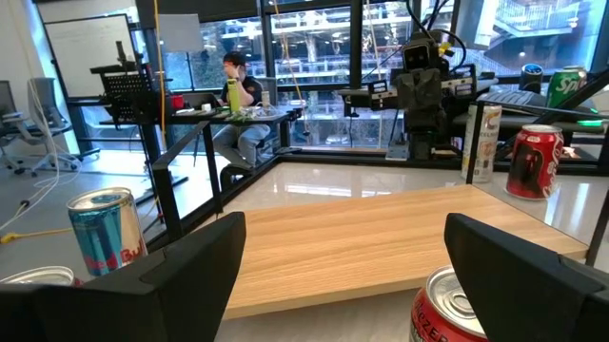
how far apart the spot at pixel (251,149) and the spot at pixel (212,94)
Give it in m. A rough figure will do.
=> 0.6 m.
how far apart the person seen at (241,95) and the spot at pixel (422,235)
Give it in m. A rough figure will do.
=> 2.2 m.
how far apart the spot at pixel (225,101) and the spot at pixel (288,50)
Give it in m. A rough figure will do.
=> 1.0 m.
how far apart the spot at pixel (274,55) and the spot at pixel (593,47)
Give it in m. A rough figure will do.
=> 2.8 m.
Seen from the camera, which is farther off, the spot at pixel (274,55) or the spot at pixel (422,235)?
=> The spot at pixel (274,55).
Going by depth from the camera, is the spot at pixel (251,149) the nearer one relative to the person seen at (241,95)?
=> No.
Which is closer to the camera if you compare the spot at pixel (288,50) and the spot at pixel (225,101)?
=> The spot at pixel (225,101).
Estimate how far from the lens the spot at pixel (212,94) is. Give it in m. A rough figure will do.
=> 2.6 m.
